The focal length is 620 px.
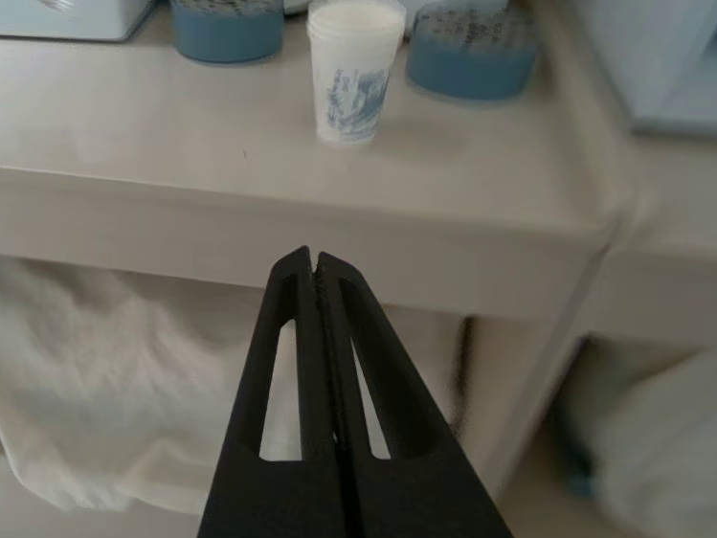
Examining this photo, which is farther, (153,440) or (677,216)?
(153,440)

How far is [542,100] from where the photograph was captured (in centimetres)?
62.3

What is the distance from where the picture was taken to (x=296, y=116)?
56.7 cm

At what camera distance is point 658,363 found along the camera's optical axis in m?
0.736

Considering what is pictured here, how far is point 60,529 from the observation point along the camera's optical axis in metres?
0.926

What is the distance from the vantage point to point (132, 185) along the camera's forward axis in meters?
0.468

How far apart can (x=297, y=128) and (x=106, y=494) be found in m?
0.570

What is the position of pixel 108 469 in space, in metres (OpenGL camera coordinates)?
(-0.338, -0.272, -0.797)

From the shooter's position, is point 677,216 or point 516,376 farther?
point 516,376

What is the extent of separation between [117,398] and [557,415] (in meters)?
0.623

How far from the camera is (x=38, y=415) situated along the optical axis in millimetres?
794

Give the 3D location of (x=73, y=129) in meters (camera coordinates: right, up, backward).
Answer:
(-0.247, 0.122, -0.517)

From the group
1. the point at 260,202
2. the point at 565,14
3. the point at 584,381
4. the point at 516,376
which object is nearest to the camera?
the point at 260,202

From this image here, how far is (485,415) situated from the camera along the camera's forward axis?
0.695 meters

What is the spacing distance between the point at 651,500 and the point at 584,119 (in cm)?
52.3

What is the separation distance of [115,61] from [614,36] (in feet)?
1.572

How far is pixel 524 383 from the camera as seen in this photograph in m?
0.603

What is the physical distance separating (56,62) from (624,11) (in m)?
0.541

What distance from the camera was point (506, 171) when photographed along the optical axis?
0.525 metres

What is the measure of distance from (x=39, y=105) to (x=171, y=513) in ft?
1.889

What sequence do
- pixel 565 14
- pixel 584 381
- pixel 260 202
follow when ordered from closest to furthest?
1. pixel 260 202
2. pixel 565 14
3. pixel 584 381

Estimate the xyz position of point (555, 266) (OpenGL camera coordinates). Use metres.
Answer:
(0.145, 0.001, -0.499)

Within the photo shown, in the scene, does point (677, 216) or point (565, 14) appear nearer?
point (677, 216)
